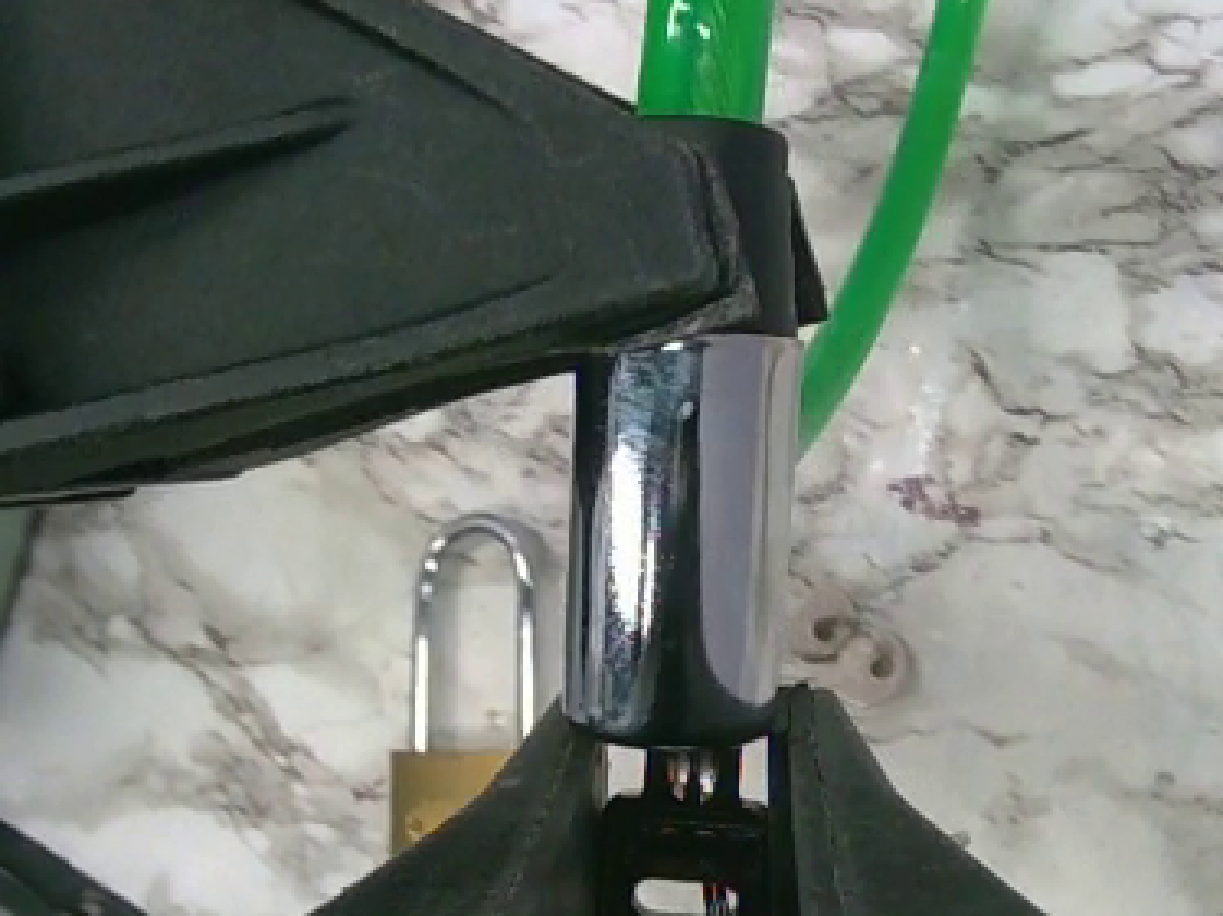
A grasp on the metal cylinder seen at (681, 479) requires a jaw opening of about 2.1 centimetres.
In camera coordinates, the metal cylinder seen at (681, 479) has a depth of 12.1 centimetres.
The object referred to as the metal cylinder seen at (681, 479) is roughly 3.9 centimetres long.
